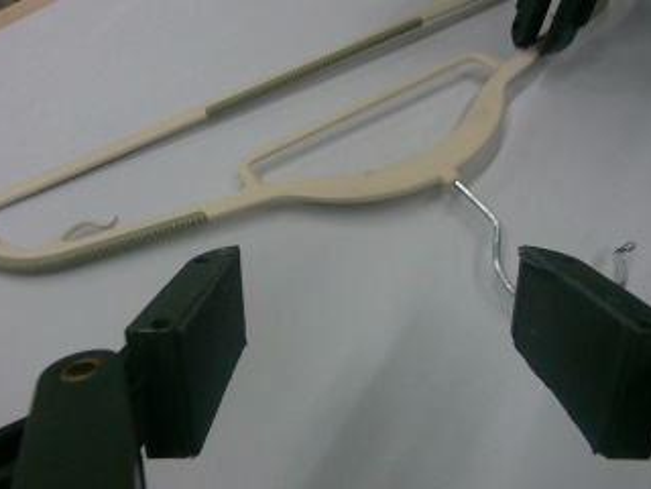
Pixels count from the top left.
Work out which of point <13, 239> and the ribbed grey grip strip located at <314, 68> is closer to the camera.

Point <13, 239> is closest.

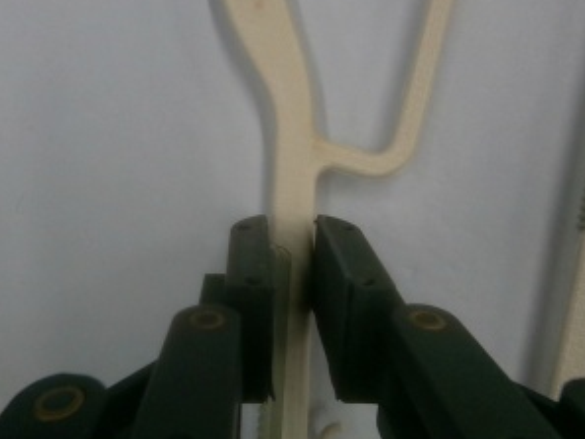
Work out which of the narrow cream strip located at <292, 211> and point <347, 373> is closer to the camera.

Point <347, 373> is closest.

